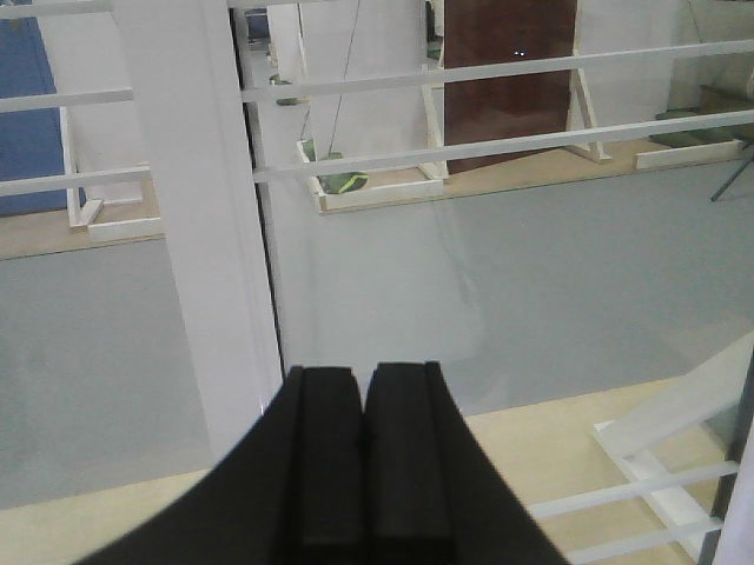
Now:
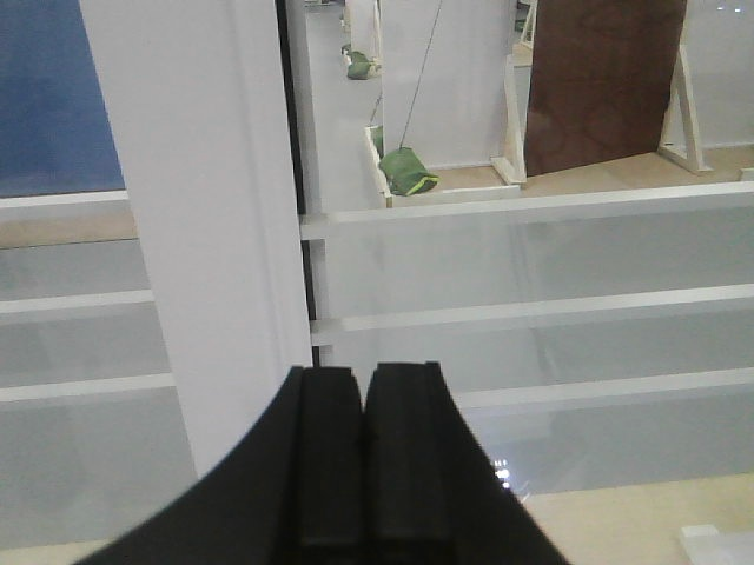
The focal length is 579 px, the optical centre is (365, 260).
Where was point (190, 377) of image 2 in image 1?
[155, 126]
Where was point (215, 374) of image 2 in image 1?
[175, 119]
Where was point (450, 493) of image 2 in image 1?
on the gripper
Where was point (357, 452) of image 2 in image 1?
on the gripper
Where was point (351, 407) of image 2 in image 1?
on the gripper
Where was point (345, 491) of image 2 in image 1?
on the gripper
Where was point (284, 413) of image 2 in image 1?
on the gripper
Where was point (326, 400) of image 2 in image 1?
on the gripper
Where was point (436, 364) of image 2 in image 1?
on the gripper
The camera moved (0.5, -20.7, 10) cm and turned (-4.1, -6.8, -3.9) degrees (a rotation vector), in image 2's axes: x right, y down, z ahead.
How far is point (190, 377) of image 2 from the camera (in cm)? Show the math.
In image 1: (155, 126)
Lens distortion: small
Without the rotation = (155, 126) rotated by (4.1, 6.8, 3.9) degrees = (237, 75)
Shift in y = 75 - 377 = -302 px
Pixels from centre = 75 - 260 = -185 px
Depth = (focal length · move down - pixels from centre · move ahead) / shift = (579 · (-20.7) - (-185) · 10) / (-302) = (-11985.3 - (-1850)) / (-302) = -10135.3 / (-302) = 33.6 cm
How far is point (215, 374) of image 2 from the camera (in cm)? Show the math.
In image 1: (175, 119)
Lens distortion: small
Without the rotation = (175, 119) rotated by (4.1, 6.8, 3.9) degrees = (257, 69)
Shift in y = 69 - 374 = -305 px
Pixels from centre = 69 - 260 = -191 px
Depth = (focal length · move down - pixels from centre · move ahead) / shift = (579 · (-20.7) - (-191) · 10) / (-305) = (-11985.3 - (-1910)) / (-305) = -10075.3 / (-305) = 33.0 cm
